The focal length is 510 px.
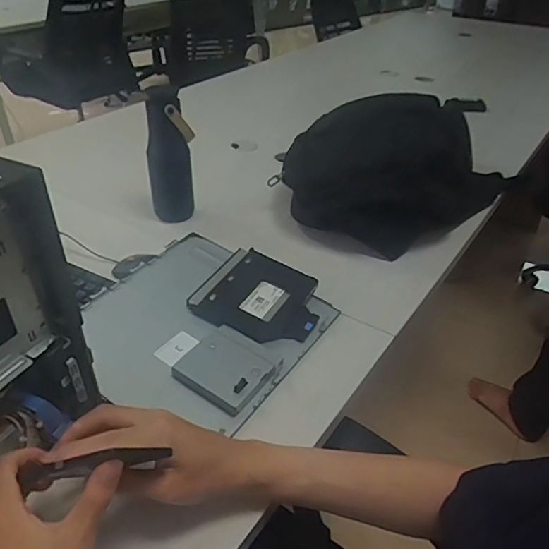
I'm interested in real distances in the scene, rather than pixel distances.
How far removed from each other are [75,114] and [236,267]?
227.8 centimetres

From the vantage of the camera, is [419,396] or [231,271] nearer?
[231,271]

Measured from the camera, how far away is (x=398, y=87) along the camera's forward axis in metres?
1.83

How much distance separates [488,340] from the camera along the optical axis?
1.73m

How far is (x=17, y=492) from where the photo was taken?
14.80 inches

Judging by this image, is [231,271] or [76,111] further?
[76,111]

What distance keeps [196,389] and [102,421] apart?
154 mm

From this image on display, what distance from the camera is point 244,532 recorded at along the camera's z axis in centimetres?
46.7

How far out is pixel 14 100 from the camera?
8.316ft

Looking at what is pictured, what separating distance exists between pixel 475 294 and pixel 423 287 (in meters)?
1.29

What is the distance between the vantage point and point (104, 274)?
2.516ft

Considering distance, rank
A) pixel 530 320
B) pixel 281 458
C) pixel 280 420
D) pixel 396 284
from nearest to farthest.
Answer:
1. pixel 281 458
2. pixel 280 420
3. pixel 396 284
4. pixel 530 320

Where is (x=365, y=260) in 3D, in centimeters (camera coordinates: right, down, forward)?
(14.5, -2.3, 81.6)

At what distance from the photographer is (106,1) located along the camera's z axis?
7.617ft

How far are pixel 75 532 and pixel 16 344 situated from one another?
178mm

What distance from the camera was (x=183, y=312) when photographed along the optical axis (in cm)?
67.3

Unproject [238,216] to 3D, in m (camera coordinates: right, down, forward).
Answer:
(-0.067, -0.109, 0.954)

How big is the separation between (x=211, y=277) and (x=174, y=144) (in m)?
0.26

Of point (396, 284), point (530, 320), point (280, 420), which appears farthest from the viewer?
point (530, 320)

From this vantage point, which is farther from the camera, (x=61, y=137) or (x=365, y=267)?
(x=61, y=137)

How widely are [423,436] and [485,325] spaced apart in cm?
52.4

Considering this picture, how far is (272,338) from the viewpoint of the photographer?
2.127 feet

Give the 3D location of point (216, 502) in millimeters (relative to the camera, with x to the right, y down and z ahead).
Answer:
(-54, 210, 471)
